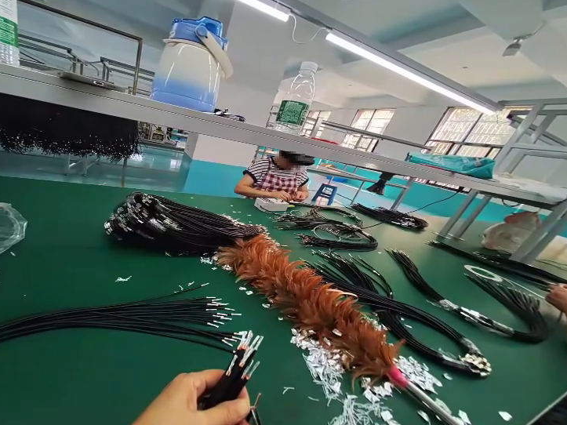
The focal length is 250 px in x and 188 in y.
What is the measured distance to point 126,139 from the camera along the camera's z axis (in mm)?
1568

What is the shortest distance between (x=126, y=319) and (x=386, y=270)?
0.787m

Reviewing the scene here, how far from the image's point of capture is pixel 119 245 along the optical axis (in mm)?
606

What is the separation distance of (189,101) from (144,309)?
50.1 centimetres

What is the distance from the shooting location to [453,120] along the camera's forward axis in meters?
7.100

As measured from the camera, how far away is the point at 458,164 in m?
1.009

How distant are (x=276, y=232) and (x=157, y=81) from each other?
2.536ft

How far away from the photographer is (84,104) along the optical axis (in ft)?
0.940

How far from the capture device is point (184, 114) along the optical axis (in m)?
0.361

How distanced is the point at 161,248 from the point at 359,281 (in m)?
0.573

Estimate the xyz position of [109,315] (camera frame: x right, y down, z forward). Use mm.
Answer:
(-292, 228, 393)

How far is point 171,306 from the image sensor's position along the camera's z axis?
451 mm

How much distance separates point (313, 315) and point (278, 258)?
0.170 metres

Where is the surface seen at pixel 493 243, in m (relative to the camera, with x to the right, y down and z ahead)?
(1.274, 0.243, 1.727)

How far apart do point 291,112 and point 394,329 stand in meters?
0.651

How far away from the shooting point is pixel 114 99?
30.1 cm

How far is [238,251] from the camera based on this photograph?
0.660 m

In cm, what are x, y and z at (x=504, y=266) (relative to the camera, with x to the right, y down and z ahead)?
(103.6, 33.5, 135.7)
